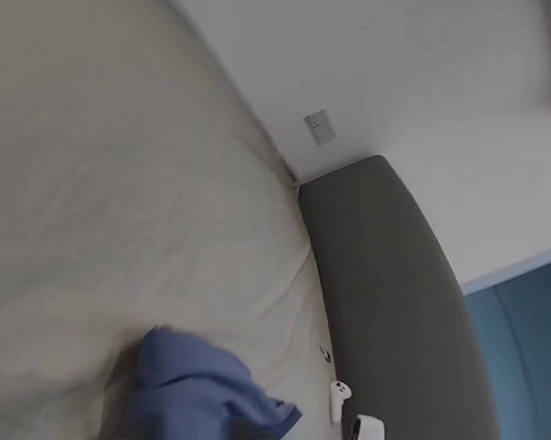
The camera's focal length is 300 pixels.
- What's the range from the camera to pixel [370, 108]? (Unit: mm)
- 1442 mm
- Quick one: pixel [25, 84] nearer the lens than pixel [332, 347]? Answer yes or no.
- Yes
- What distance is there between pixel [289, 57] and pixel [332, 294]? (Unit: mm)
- 994 mm
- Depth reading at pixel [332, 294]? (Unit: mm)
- 1125 mm
